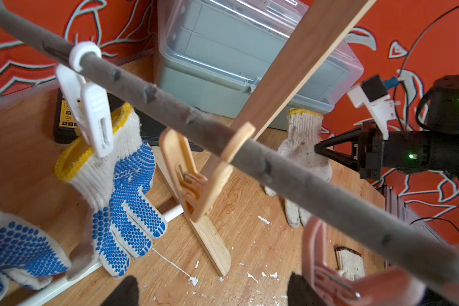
For the tool to point directly at the white clip located at 90,115, does it move up or down in the camera picture? Format: JSON -> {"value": "up"}
Which way must you shift to be aligned with the white clip located at 90,115: left or right? Format: JSON -> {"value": "left"}
Along the approach axis, how far is the blue-dotted glove located at 122,200 ahead of the jaws in cm? Format: JSON -> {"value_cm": 12.1}
